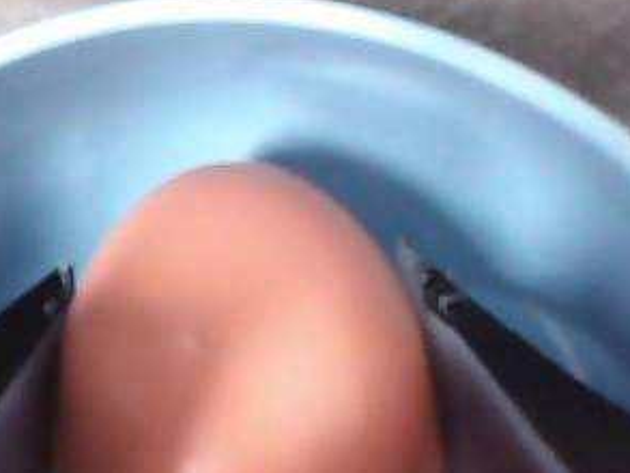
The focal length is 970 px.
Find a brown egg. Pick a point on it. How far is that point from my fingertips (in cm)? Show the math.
Where the fingertips would meet: at (246, 291), depth ≈ 13.4 cm
Brown egg: at (246, 398), depth ≈ 9.3 cm
Forward = object depth − fingertip depth = 9.3 − 13.4 = -4.1 cm
Right of the fingertips ≈ 0.0 cm
Down from the fingertips ≈ 0.2 cm
Distance = √(forward² + right² + down²) = √((-4.1)² + 0.0² + 0.2²) = 4.1 cm
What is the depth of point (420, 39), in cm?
8.9
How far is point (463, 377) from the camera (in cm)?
10.5
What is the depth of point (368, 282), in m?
0.106
